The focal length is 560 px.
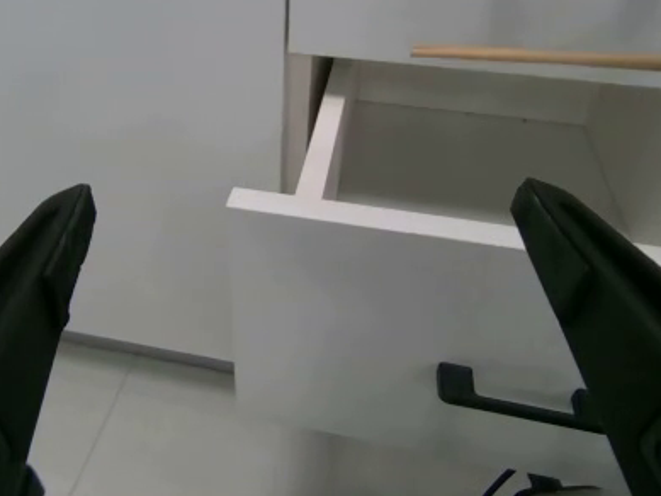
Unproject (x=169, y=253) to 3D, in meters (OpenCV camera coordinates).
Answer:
(-0.177, 0.007, 0.592)

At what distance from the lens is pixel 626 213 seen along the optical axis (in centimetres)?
59.3

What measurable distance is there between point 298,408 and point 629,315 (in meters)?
0.346

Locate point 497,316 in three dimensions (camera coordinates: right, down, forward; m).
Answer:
(0.092, 0.039, 0.328)

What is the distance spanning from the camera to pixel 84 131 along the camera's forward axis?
1.646 ft

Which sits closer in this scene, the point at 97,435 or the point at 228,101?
the point at 228,101

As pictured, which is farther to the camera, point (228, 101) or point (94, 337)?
point (94, 337)

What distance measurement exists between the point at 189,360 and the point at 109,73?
17.46 inches

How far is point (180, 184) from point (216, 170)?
42mm

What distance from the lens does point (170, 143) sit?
1.638 feet

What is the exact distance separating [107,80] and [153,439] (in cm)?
46.6

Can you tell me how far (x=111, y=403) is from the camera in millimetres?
735

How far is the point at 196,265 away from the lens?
59.7cm

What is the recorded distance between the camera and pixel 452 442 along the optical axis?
1.383 feet

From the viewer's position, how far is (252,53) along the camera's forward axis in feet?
1.431

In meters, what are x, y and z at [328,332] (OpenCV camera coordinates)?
(-0.003, 0.053, 0.355)

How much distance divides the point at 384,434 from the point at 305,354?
0.340 ft

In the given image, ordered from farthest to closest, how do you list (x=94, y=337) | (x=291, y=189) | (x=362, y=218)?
(x=94, y=337) > (x=291, y=189) > (x=362, y=218)

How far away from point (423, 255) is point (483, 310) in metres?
0.051

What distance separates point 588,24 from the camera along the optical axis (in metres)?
0.403

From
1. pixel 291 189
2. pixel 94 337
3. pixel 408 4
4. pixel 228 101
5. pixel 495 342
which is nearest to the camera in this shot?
pixel 495 342

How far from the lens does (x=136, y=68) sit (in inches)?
17.89

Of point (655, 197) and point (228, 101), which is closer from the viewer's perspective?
point (228, 101)
